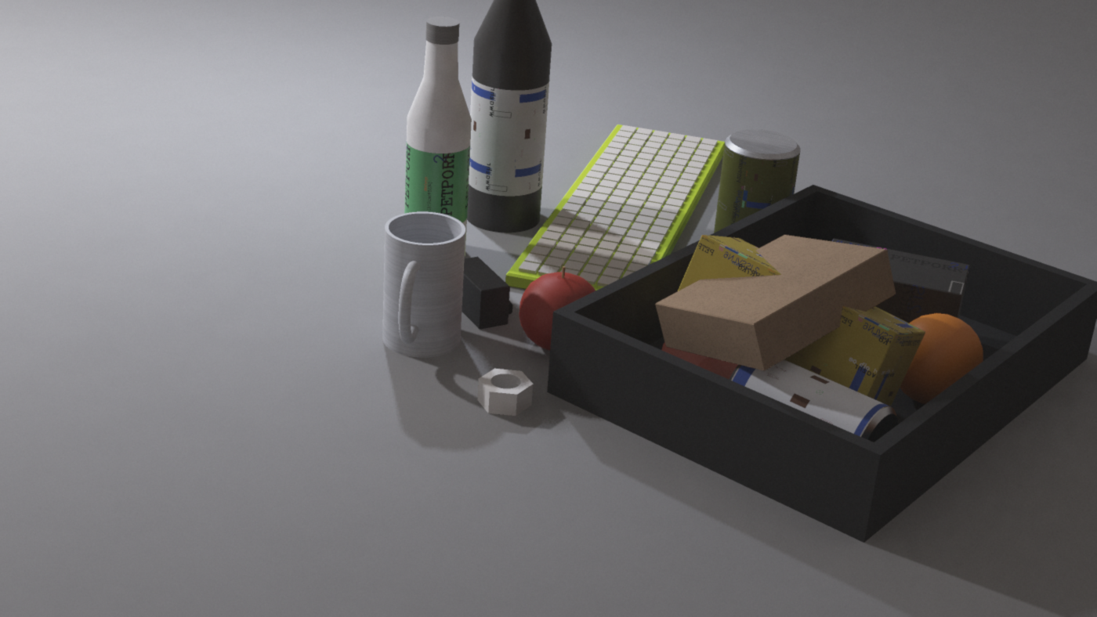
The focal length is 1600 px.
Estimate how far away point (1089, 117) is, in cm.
204.1
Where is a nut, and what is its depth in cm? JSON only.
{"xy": [505, 391], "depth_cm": 128.1}
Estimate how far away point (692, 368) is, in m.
1.22
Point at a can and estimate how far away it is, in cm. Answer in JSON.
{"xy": [754, 174], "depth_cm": 154.9}
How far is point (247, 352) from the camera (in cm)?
135.2
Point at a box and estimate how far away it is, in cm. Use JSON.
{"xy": [777, 302], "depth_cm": 122.4}
